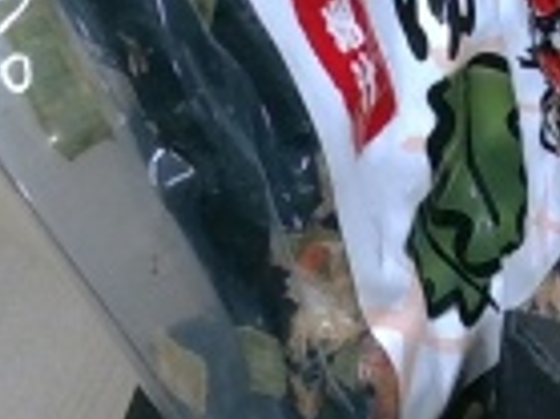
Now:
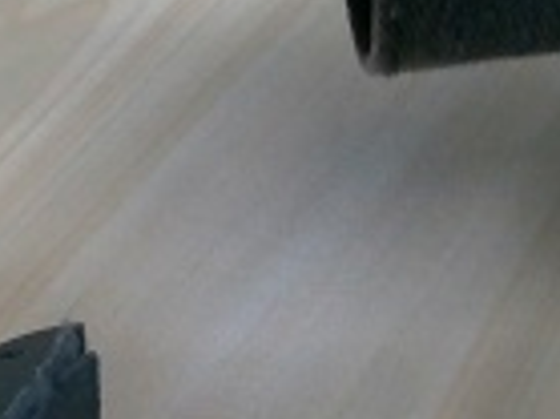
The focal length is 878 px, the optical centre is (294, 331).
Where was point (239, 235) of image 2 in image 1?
out of view
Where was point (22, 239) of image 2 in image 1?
out of view
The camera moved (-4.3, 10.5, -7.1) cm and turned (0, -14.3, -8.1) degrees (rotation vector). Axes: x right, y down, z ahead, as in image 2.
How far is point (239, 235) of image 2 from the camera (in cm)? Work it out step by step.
In image 1: out of view, so can't triangulate
Estimated depth ≈ 19.3 cm
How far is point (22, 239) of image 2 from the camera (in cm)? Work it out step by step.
In image 1: out of view, so can't triangulate
Estimated depth ≈ 19.3 cm
